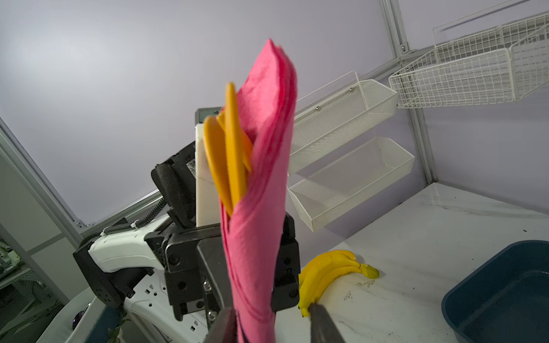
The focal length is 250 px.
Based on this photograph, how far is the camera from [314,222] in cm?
62.9

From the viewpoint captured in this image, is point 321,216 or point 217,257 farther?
point 321,216

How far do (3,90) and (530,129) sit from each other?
1173 mm

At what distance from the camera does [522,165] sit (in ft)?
1.986

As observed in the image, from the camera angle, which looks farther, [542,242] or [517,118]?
[517,118]

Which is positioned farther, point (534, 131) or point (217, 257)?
point (534, 131)

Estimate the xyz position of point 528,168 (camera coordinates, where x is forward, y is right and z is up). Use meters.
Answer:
(0.598, 0.598, 0.006)

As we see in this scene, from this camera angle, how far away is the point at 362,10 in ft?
2.354

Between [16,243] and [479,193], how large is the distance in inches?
56.83

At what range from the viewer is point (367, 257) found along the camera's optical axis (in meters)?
0.694

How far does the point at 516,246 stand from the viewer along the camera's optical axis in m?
0.469

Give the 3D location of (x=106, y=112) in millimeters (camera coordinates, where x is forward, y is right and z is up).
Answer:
(601, -411, 134)

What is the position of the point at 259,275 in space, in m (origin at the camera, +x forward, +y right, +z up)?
(0.077, -0.005, -0.031)

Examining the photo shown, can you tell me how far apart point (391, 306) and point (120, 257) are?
1.790ft

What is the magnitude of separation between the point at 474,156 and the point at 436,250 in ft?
0.955

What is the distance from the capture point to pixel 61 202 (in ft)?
1.992

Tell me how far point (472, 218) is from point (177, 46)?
85.4 centimetres

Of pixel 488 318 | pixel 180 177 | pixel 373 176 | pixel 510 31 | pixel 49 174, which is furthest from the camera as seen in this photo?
pixel 373 176

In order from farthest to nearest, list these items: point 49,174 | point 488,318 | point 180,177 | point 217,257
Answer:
1. point 49,174
2. point 488,318
3. point 180,177
4. point 217,257

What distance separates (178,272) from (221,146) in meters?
0.141

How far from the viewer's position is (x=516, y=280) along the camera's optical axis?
474 mm

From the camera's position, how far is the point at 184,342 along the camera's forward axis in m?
0.443

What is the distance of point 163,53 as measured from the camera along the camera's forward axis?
1.996 ft
